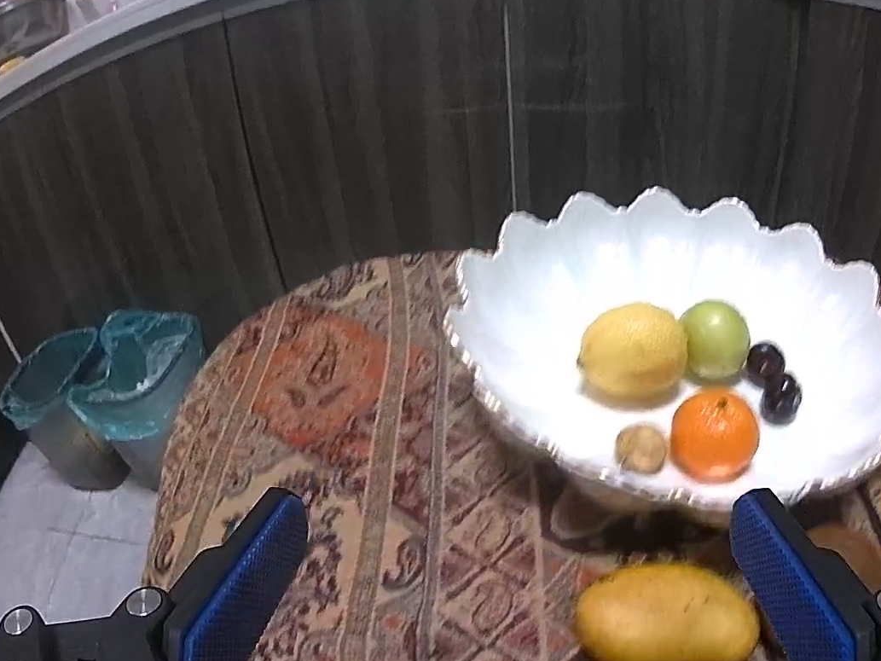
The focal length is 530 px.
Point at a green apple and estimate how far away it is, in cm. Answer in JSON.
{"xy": [716, 332], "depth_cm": 29.0}
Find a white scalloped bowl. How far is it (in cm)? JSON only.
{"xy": [526, 298], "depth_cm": 35.2}
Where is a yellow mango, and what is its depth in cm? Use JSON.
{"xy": [645, 621], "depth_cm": 17.4}
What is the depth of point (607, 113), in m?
0.695
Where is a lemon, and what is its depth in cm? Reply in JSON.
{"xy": [631, 355], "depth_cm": 27.5}
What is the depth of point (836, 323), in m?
0.309
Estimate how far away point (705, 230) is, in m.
0.385
